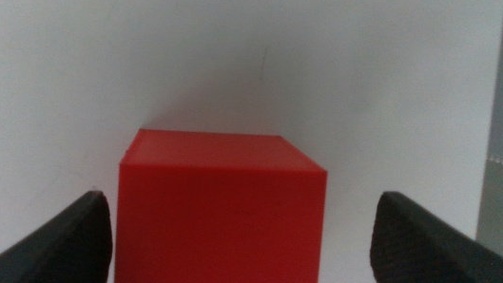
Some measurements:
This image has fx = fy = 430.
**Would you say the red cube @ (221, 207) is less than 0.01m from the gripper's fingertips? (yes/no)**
no

